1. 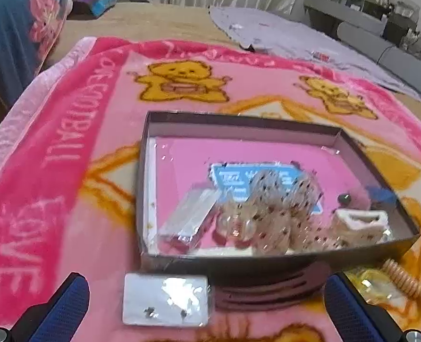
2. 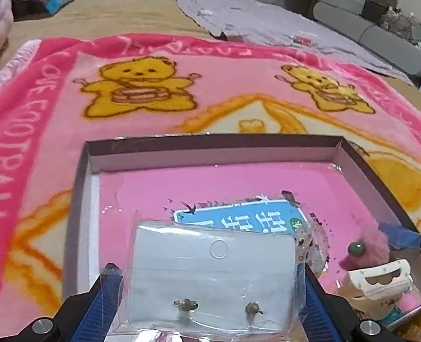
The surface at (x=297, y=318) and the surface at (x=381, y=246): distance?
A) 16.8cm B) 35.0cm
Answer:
A) 16.8cm
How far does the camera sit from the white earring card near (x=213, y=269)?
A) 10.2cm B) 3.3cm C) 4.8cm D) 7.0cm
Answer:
A) 10.2cm
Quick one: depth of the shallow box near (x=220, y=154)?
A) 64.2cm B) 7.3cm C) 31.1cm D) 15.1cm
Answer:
C) 31.1cm
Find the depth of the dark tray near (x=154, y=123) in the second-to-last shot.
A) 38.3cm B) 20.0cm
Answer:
A) 38.3cm
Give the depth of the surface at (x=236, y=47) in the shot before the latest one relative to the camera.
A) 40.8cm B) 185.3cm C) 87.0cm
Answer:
C) 87.0cm
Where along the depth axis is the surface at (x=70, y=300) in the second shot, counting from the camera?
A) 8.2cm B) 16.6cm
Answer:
A) 8.2cm
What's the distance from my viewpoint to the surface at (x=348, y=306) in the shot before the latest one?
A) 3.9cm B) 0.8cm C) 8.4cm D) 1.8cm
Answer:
C) 8.4cm
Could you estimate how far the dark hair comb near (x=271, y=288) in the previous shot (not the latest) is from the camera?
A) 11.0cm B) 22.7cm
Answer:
B) 22.7cm
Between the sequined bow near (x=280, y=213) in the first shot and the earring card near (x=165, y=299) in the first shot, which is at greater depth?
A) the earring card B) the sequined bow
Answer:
B) the sequined bow
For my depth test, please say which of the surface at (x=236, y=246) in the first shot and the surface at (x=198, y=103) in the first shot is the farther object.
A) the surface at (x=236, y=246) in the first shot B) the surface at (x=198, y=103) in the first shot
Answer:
B) the surface at (x=198, y=103) in the first shot
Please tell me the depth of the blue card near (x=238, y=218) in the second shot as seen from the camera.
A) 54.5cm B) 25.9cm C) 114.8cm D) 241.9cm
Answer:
B) 25.9cm
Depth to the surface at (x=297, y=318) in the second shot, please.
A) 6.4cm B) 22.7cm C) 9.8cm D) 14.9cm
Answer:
C) 9.8cm
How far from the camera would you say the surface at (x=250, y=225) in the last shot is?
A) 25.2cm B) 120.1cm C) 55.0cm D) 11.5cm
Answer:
A) 25.2cm
